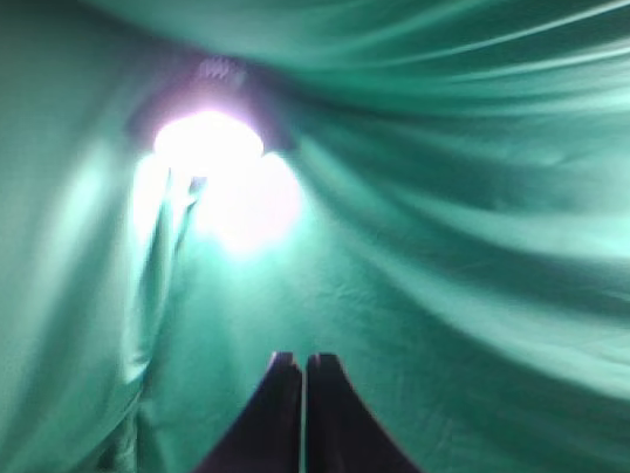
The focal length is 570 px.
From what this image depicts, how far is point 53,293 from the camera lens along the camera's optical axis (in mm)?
845

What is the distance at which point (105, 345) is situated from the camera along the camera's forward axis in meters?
0.968

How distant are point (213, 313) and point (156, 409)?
0.227m

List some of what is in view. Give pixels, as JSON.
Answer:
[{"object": "glaring light", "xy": [210, 142]}]

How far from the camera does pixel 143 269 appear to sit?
973 mm

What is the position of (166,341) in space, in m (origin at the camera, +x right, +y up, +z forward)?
(-0.269, -0.190, 1.047)

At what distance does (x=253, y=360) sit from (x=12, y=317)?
1.183 ft

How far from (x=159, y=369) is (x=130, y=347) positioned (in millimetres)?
78

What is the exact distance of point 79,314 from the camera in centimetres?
89.9

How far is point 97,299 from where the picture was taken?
0.915 metres

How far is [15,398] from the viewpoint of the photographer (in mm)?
895

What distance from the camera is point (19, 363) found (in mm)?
868

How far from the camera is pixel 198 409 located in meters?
1.003

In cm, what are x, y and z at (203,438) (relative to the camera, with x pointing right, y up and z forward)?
(-19.2, -34.6, 99.7)

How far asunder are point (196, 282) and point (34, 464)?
41.5 cm
